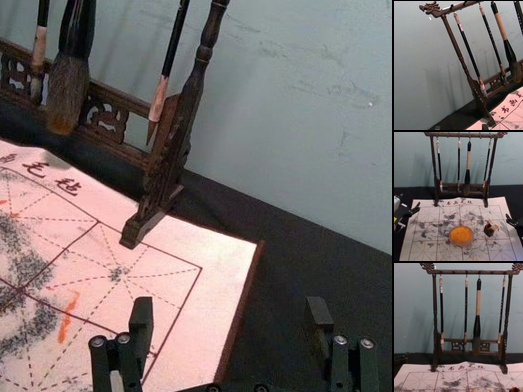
how far the point at x=241, y=284 from the point at x=273, y=138
In centimetres, please. Answer in JSON.
=> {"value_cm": 18.5}
Estimate the camera's range to the point at x=288, y=313. In centimetres, please. Answer in JSON.
=> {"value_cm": 30.0}
What distance separates the point at x=103, y=64 from the point at x=288, y=313 in centimetres? Answer in JSON.
=> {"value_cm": 35.0}
Does the point at x=103, y=64 appear deeper in the image than the point at x=142, y=104? Answer in JSON.
=> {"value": true}
please estimate depth for the point at x=273, y=138
In centimetres, please. Answer in JSON.
=> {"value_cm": 41.9}
Distance of the point at x=163, y=11 from the lens in centimetres? Answer in JSON.
=> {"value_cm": 40.2}
At what distance from the camera does the point at x=241, y=284 appear in centimetres? Answer in JSON.
=> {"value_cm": 30.9}
